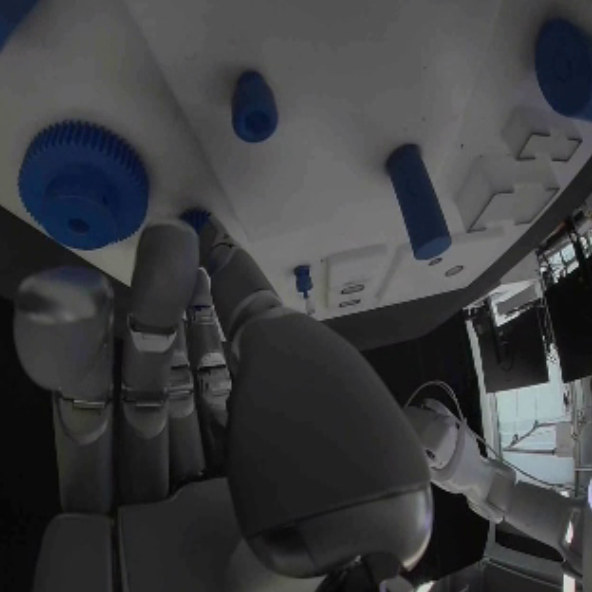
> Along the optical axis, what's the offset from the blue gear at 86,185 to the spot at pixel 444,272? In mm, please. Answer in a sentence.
The front-to-back separation from the blue gear at 86,185 back to the spot at pixel 444,272 is 187 mm.
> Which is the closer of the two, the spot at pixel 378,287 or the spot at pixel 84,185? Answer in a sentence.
Comparing how far the spot at pixel 378,287 and the spot at pixel 84,185 are from the camera, the nearer is the spot at pixel 84,185.
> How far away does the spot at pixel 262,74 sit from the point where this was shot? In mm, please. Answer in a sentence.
The photo places the spot at pixel 262,74 at a depth of 68 mm.
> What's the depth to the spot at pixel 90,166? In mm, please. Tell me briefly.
The spot at pixel 90,166 sits 73 mm from the camera.
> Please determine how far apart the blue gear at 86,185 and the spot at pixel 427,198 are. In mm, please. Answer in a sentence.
The distance from the blue gear at 86,185 to the spot at pixel 427,198 is 134 mm.
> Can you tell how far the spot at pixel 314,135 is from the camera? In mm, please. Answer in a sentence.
In camera coordinates, the spot at pixel 314,135 has a depth of 91 mm.
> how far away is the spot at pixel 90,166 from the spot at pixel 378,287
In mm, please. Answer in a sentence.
The real-world distance between the spot at pixel 378,287 and the spot at pixel 90,166 is approximately 275 mm.
